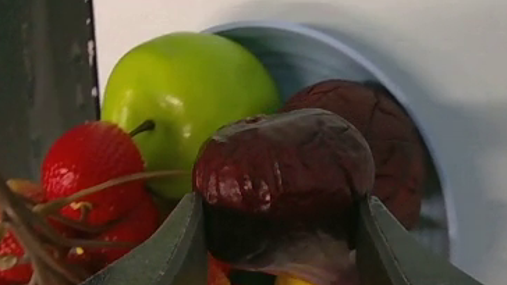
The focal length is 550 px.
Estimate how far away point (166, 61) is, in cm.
22.9
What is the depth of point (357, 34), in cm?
26.0
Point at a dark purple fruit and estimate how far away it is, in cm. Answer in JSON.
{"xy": [367, 107], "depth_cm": 21.1}
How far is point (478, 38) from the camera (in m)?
0.23
